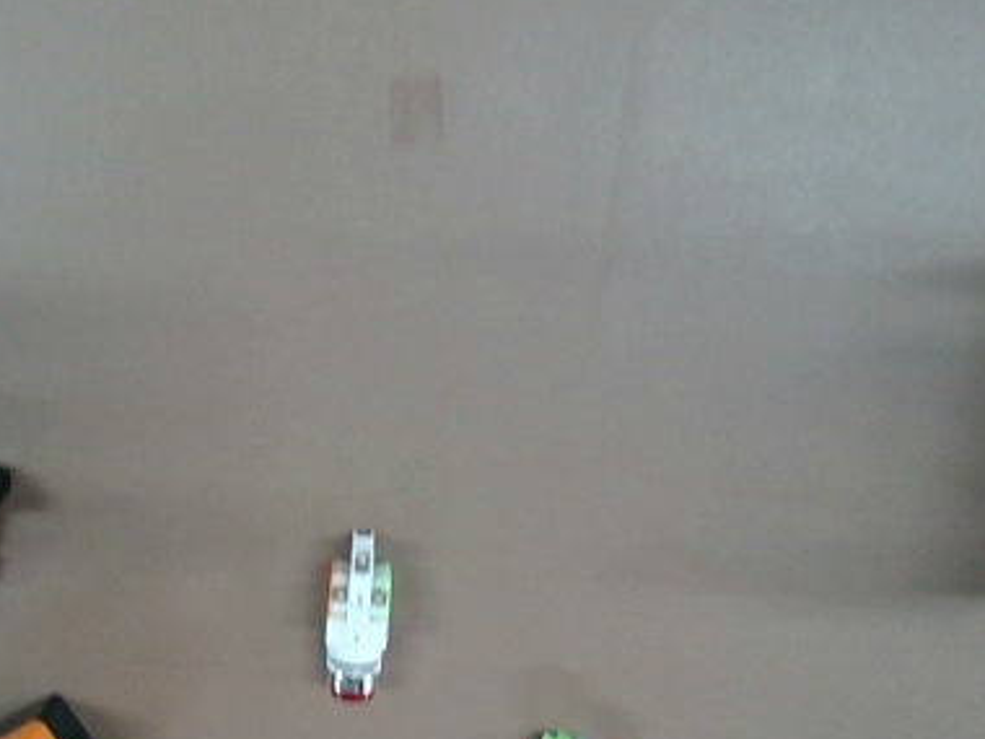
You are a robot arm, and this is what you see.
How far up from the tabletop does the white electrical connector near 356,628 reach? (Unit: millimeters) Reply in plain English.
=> As it sits, the white electrical connector near 356,628 is 36 millimeters tall.
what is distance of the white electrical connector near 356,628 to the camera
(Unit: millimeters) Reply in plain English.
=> Along the camera's viewing axis, the white electrical connector near 356,628 is 488 millimeters out.
